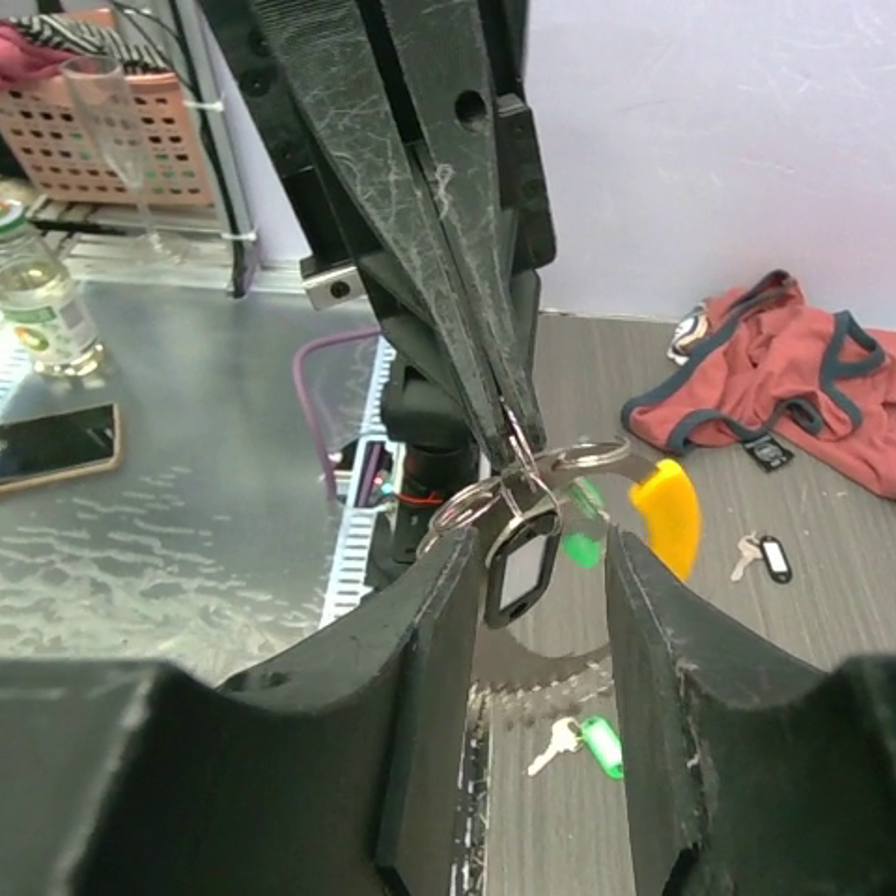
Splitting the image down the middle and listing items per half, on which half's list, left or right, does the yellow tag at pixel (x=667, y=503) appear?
Right.
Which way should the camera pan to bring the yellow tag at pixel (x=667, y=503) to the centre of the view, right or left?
Right.
